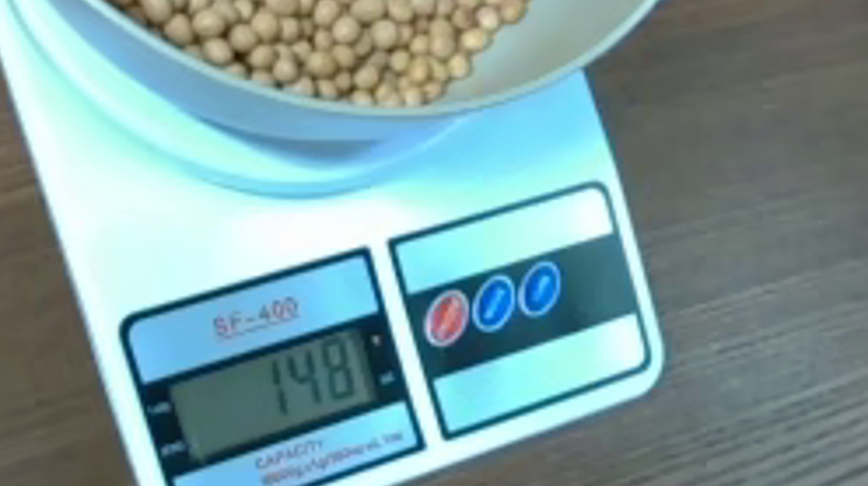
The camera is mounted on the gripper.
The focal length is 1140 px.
Q1. If I flick the display sideways toward whichever left-or-right border of the image is farthest, does it go right or left?
A1. right

Q2. Would you need to add to the display's x-coordinate to reach the centre's x?
A2. yes

